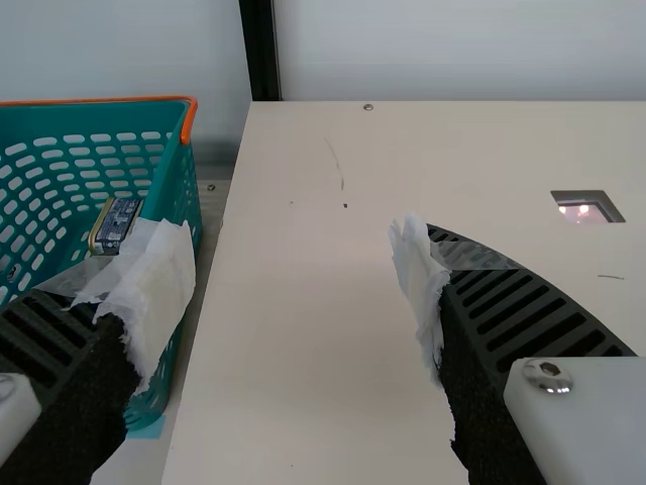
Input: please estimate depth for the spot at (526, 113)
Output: 55.2 centimeters
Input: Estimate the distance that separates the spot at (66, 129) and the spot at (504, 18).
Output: 61.8 centimeters
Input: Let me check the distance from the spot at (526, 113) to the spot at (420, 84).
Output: 16.2 centimeters
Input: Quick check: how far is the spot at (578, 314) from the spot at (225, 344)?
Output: 28.6 centimeters
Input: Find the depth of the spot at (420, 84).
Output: 61.4 centimeters
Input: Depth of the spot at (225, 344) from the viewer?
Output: 32.5 centimeters
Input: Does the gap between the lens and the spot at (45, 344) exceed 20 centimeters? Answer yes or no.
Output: No
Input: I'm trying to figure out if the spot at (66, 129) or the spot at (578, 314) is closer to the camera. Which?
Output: The spot at (578, 314)
